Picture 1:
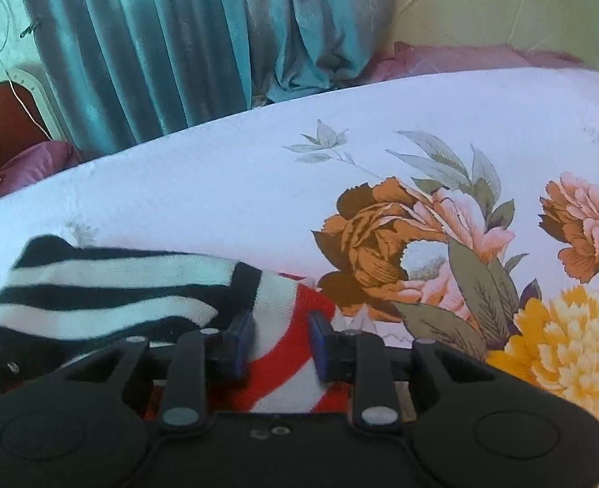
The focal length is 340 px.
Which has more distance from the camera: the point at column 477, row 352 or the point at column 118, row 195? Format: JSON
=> {"result": "point at column 118, row 195"}
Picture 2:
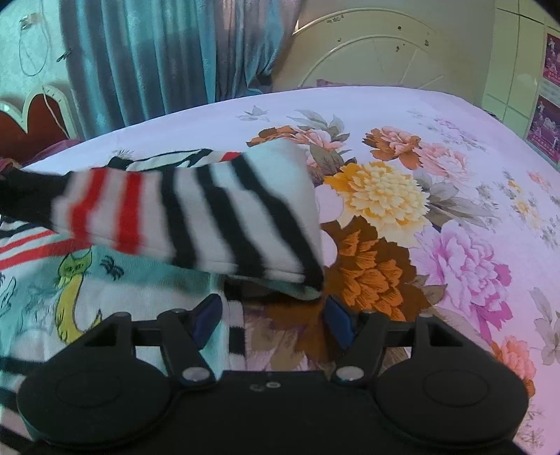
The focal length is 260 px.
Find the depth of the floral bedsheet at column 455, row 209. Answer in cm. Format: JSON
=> {"result_cm": 23.3}
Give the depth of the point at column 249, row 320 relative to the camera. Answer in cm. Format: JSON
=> {"result_cm": 16.6}
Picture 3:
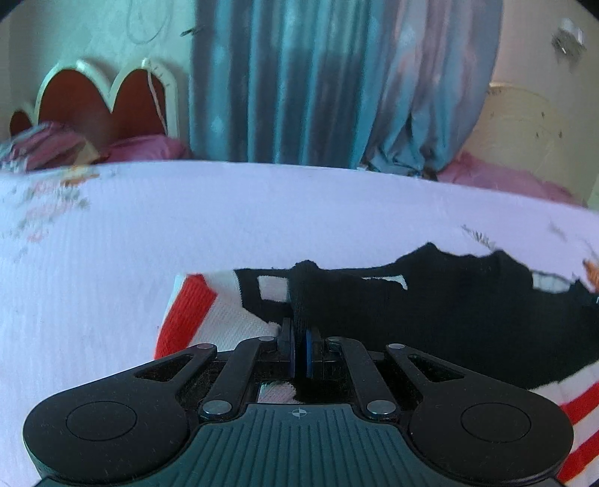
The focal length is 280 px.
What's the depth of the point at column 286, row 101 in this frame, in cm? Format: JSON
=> {"result_cm": 116.6}
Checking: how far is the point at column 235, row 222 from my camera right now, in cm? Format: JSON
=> {"result_cm": 23.9}
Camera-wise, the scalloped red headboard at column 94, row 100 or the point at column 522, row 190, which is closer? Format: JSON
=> {"result": "scalloped red headboard at column 94, row 100"}
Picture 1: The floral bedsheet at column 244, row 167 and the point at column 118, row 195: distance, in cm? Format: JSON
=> {"result_cm": 13.0}
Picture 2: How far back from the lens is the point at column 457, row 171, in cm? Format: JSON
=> {"result_cm": 28.1}
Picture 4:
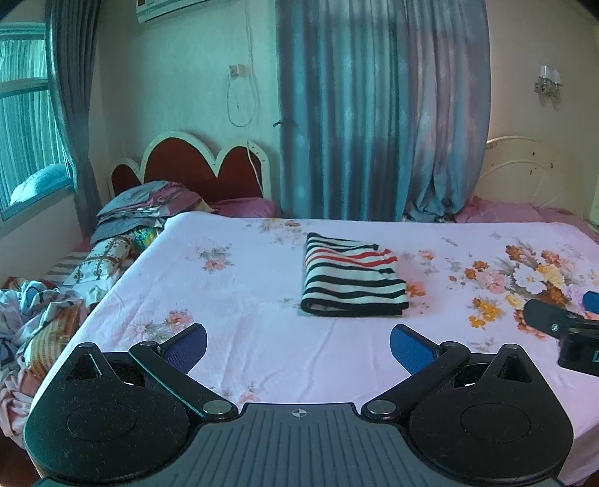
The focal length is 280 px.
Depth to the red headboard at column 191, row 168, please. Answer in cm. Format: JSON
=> {"result_cm": 187.5}
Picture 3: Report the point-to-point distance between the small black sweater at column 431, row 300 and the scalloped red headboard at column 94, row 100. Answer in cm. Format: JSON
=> {"result_cm": 172.4}
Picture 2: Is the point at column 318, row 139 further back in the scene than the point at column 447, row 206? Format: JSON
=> {"result": true}
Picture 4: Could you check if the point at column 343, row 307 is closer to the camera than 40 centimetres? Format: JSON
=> {"result": false}
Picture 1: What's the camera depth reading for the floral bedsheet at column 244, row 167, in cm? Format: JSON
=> {"result_cm": 28.4}
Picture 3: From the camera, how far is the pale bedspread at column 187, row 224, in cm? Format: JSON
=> {"result_cm": 23.0}
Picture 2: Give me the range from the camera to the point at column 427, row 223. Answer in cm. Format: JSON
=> {"result_cm": 22.3}
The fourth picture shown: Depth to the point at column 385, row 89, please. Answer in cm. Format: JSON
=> {"result_cm": 157.1}
